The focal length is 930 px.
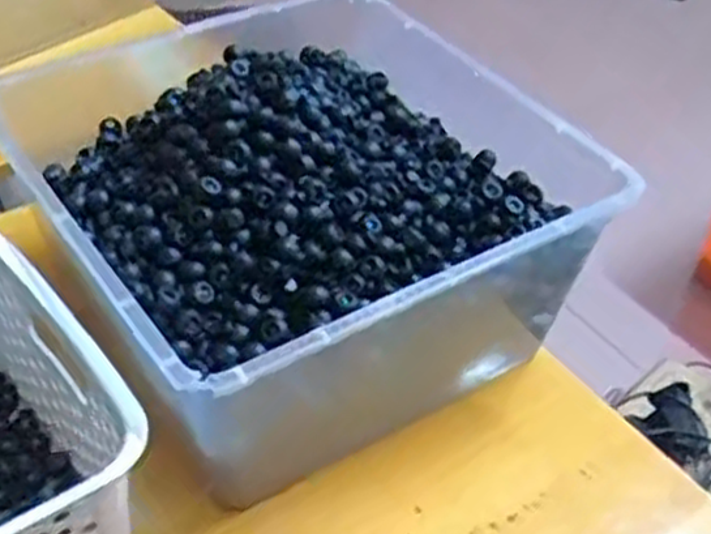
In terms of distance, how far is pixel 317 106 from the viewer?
0.59 meters

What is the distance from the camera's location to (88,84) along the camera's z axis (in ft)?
2.67

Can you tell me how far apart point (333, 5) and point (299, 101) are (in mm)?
173

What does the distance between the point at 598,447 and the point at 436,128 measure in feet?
0.79

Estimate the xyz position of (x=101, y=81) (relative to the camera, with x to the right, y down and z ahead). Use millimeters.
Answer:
(-221, -160, 813)

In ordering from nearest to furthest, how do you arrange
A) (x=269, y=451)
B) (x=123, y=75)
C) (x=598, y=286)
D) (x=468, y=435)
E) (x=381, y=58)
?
(x=269, y=451) → (x=468, y=435) → (x=381, y=58) → (x=123, y=75) → (x=598, y=286)

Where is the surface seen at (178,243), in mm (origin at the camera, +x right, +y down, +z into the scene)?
(-100, -13, 526)

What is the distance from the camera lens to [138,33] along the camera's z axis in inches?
35.32

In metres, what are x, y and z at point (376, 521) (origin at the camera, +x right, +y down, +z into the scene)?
(0.012, 0.143, 0.518)

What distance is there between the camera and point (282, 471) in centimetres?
51.5

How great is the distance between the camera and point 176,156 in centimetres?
56.2

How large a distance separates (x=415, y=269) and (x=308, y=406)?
0.10 m

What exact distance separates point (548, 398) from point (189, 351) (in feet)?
0.73

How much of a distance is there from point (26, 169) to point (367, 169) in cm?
19.9

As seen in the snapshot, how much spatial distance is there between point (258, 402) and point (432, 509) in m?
0.12

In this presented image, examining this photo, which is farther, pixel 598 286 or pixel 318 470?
pixel 598 286

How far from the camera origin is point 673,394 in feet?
3.00

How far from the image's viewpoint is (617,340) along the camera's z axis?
132.0 centimetres

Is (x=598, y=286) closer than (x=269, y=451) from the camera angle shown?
No

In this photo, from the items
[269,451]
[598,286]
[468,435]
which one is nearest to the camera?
[269,451]

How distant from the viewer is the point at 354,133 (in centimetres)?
59.7

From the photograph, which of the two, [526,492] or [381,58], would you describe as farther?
[381,58]

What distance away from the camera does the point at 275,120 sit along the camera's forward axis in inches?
22.13
